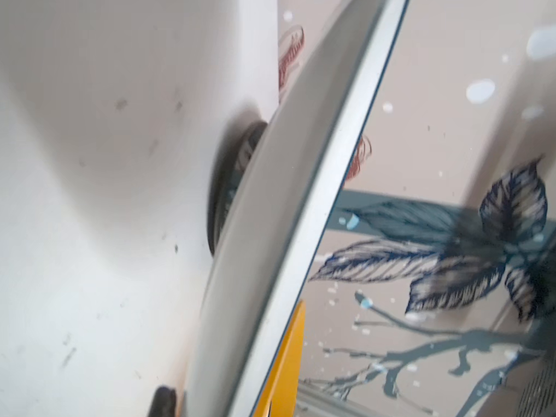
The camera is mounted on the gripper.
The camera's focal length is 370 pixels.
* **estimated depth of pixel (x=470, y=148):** 19 inches.
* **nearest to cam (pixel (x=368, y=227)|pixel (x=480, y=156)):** Pixel (x=480, y=156).
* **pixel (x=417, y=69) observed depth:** 17 inches.
